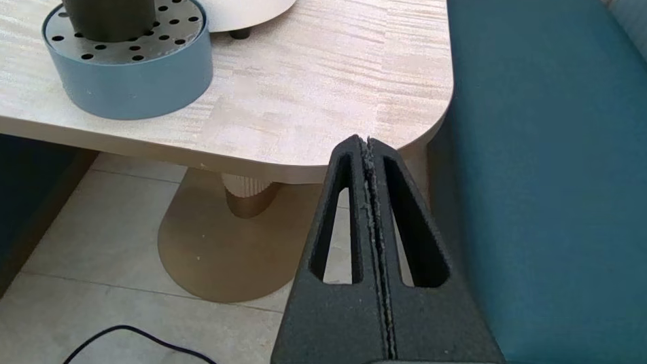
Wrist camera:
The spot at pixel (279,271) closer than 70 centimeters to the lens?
No
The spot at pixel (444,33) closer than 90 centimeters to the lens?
Yes
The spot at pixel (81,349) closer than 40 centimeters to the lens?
No
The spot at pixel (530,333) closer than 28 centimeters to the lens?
No
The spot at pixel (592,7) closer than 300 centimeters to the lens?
Yes
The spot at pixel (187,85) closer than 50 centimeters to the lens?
Yes
